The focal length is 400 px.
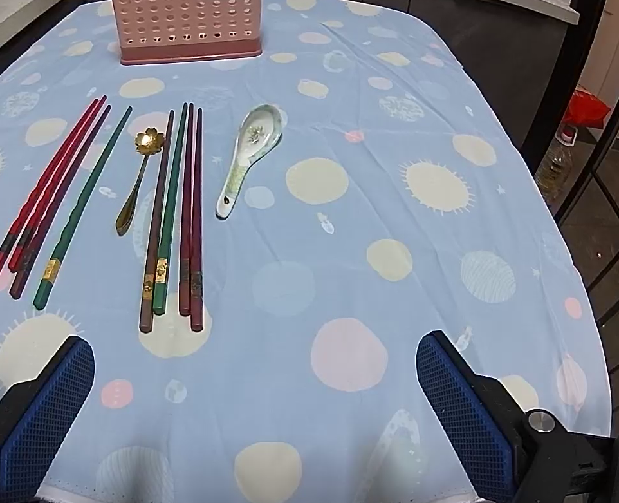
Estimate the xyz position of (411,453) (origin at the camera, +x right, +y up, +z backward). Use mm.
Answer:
(59, -111, -195)

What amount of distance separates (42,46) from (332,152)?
52.5cm

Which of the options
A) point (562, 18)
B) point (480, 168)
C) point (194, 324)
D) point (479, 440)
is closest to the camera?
point (479, 440)

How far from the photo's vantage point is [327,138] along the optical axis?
360mm

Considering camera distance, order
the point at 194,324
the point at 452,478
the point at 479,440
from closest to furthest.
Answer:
the point at 479,440, the point at 452,478, the point at 194,324

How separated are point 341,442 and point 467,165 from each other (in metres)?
0.281

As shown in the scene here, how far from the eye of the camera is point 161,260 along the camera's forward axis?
0.253 metres

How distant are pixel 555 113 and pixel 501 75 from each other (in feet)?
0.945

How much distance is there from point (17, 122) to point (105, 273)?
26.2cm

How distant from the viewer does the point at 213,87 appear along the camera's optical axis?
0.402m

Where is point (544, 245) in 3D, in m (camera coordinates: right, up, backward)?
(0.209, 0.002, -0.309)

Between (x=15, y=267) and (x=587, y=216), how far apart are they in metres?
1.917

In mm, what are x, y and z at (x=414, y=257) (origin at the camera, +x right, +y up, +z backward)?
(76, -5, -283)

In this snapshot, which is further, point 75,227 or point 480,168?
point 480,168

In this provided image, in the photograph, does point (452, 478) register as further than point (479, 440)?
Yes

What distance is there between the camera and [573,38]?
2.853 ft

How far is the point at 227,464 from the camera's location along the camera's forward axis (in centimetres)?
18.2

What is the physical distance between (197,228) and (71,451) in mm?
172

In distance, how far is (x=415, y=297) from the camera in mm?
262

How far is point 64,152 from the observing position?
31.9 cm

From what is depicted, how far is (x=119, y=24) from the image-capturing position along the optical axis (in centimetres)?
39.1

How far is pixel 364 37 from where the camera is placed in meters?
0.535
